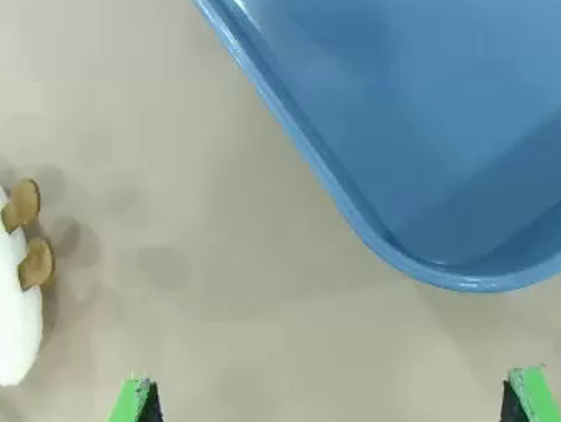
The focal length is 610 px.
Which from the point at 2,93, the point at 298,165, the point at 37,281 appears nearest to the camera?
the point at 37,281

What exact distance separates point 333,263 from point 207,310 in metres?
0.056

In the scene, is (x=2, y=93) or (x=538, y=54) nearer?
(x=538, y=54)

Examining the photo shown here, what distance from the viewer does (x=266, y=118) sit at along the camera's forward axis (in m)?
0.258

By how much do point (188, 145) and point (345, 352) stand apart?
110 mm

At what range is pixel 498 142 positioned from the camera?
0.233 metres

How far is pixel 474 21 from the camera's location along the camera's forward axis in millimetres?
241

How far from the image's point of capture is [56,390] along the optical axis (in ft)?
0.853

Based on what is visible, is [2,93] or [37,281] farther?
[2,93]

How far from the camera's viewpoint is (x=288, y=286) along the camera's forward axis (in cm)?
24.6

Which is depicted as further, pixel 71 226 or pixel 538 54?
pixel 71 226

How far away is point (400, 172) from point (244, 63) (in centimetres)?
10.1

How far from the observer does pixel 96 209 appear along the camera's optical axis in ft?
0.877

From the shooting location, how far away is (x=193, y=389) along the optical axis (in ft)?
0.814

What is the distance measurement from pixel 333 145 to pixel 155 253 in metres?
0.089

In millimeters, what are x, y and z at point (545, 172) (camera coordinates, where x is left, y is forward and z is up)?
(-105, 228, 16)

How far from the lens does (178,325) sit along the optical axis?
0.253 meters

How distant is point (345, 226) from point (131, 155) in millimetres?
100

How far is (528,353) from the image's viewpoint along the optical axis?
22.5cm

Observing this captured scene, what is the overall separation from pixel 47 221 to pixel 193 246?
75 millimetres

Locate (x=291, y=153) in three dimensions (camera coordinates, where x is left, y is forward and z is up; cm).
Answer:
(-0.4, 25.4, 2.4)

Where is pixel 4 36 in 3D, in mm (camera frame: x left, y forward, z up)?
(148, 293, 92)

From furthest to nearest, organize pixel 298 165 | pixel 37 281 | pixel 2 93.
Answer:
1. pixel 2 93
2. pixel 298 165
3. pixel 37 281
